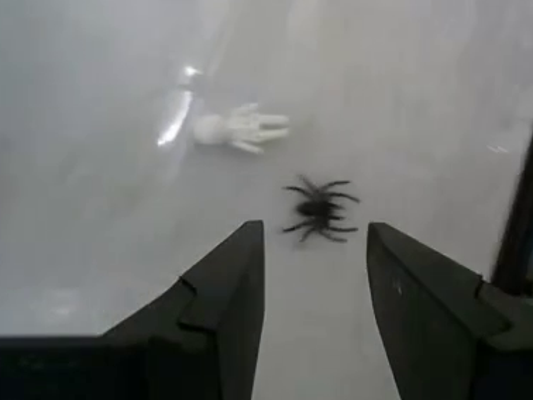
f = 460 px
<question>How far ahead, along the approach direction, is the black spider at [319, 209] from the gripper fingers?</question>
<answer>0.077 m</answer>
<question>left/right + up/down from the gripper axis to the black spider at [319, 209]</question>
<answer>right by 0.008 m; down by 0.029 m</answer>
